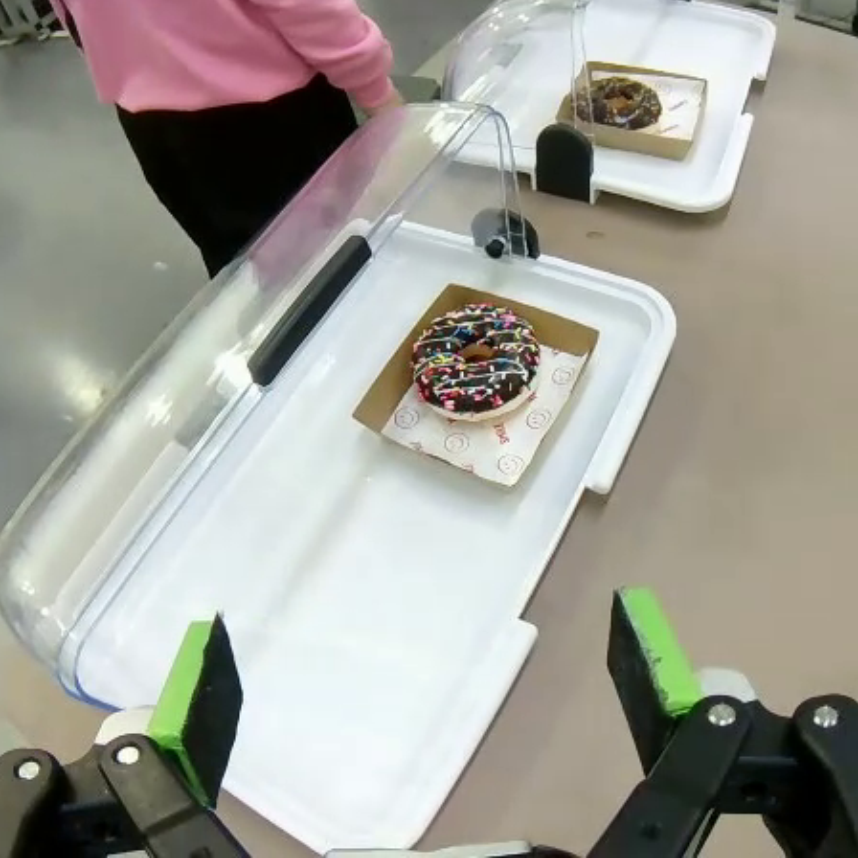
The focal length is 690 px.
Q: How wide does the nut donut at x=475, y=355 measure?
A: Probably around 90mm.
